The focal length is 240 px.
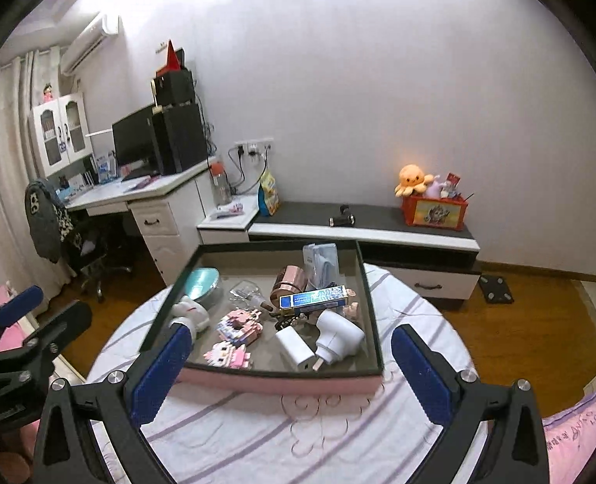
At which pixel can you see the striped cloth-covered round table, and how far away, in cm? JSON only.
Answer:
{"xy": [255, 439], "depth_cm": 18.6}

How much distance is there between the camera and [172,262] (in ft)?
4.02

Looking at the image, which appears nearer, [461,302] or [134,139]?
[461,302]

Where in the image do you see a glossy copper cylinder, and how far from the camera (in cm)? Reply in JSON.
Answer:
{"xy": [290, 282], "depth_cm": 33.0}

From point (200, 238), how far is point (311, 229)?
2.066 feet

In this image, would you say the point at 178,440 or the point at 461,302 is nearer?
the point at 178,440

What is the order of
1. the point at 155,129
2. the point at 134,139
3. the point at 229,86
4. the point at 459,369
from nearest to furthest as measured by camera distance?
the point at 459,369
the point at 155,129
the point at 229,86
the point at 134,139

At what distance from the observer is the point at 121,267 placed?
61.73 inches

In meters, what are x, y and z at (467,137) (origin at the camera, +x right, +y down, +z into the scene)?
(0.938, -0.600, 0.991)

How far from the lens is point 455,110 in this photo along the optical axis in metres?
0.94

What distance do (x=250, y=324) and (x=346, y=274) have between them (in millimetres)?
186

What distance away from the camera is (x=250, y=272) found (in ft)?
1.38

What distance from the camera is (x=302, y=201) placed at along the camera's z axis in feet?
4.77

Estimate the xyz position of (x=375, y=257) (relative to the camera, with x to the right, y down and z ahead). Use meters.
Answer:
(0.376, 0.074, 1.122)

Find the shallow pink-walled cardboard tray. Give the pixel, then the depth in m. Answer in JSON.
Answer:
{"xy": [279, 383], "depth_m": 0.213}

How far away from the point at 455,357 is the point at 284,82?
4.435ft

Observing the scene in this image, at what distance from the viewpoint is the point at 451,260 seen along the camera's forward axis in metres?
1.03

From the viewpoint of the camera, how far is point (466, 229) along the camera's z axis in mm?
1072

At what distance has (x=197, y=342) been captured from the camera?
0.971 feet

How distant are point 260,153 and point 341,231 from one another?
0.67 m
